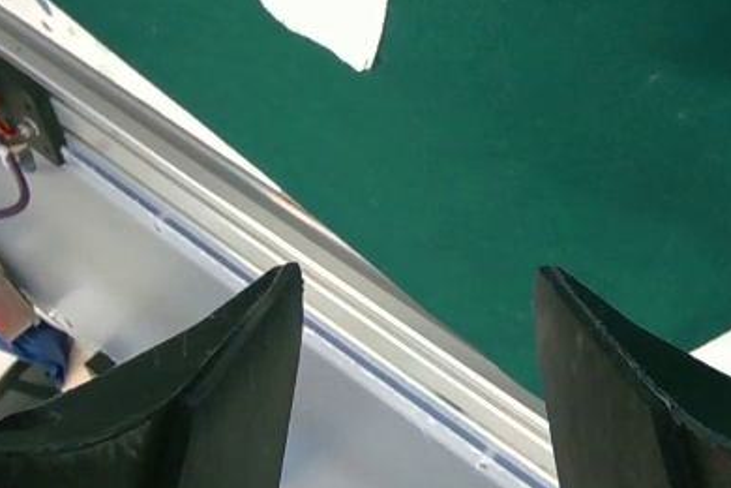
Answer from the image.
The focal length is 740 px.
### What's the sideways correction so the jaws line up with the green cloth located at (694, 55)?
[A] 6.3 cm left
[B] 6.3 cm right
[B]

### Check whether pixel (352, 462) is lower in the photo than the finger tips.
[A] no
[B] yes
[B]

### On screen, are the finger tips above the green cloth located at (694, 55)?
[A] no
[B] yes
[A]

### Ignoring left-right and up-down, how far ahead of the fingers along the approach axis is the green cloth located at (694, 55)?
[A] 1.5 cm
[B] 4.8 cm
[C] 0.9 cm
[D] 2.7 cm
[B]

